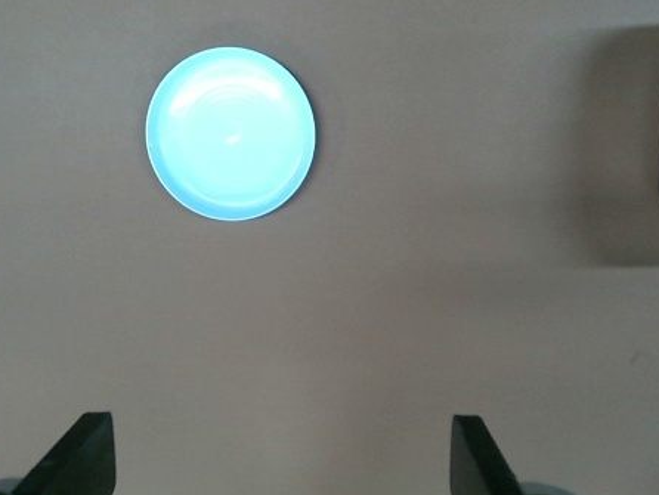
| light blue plate pixel | (231, 133) |
